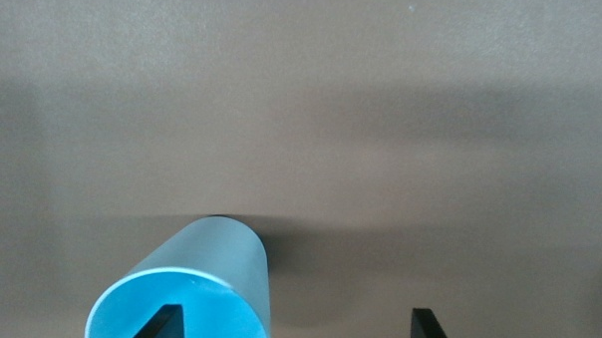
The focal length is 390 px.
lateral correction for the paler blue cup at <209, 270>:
left
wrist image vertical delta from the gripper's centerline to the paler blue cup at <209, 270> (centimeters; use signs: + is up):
2.8
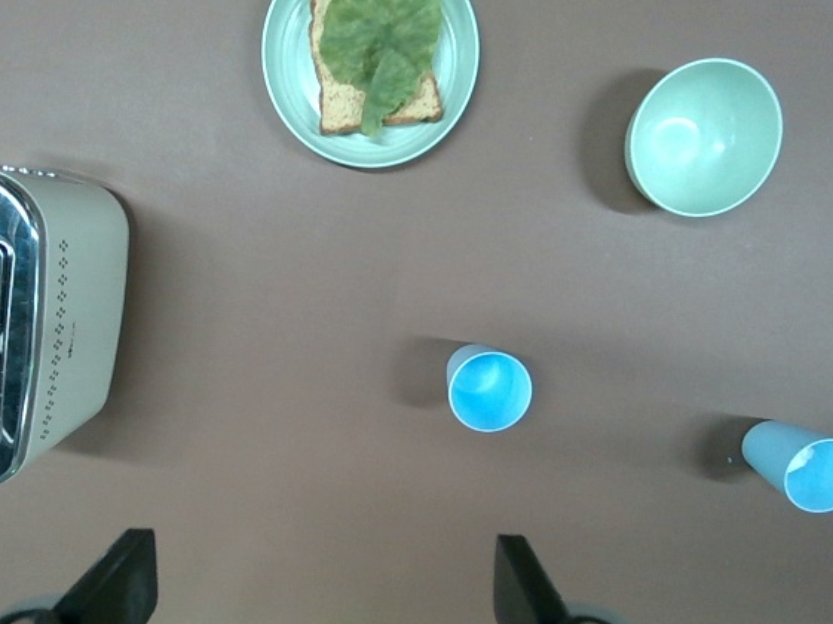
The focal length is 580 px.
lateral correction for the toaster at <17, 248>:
left
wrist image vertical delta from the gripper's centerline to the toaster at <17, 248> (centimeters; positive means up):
11.2
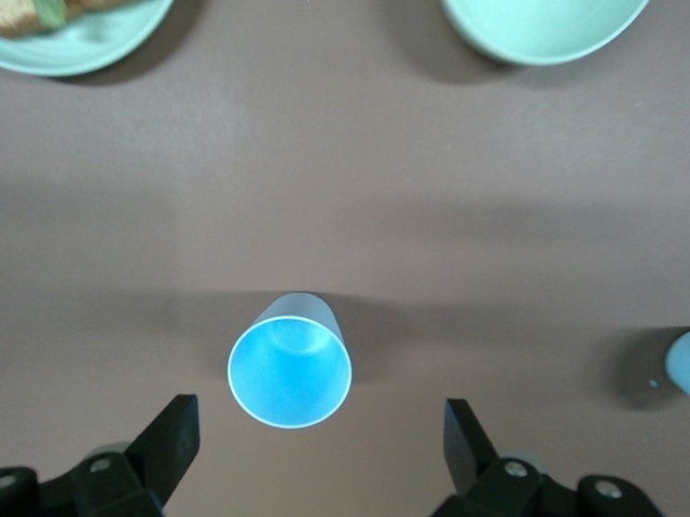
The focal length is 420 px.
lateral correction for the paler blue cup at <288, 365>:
left
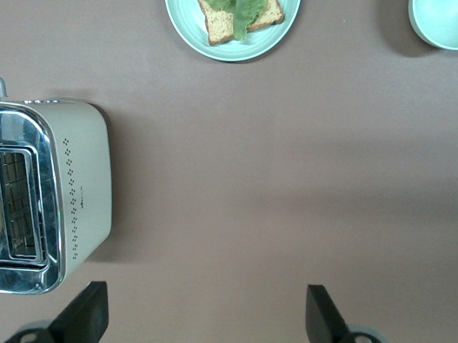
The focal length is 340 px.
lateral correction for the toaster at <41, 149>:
left
